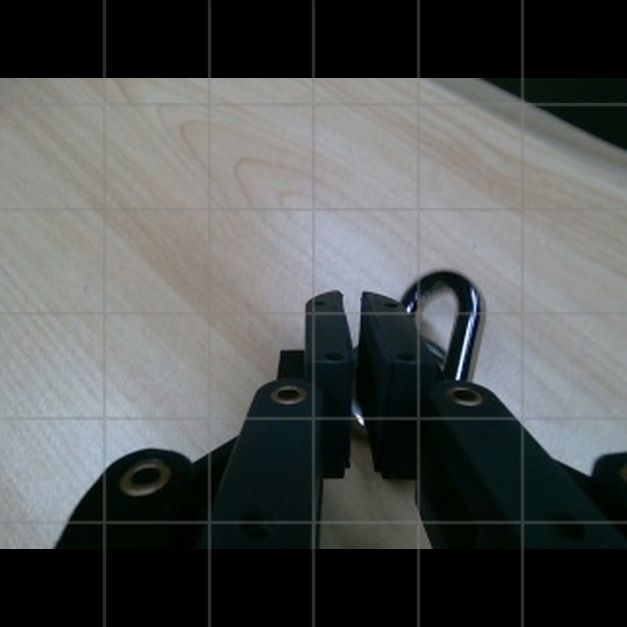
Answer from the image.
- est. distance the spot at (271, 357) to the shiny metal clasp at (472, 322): 5.6 centimetres.
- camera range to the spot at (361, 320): 9.7 centimetres.
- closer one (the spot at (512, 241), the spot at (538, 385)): The spot at (538, 385).
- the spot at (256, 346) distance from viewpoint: 11.5 centimetres.
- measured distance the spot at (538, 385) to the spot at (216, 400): 8.2 centimetres.
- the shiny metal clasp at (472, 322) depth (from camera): 11.6 centimetres.
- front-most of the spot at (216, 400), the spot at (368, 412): The spot at (368, 412).
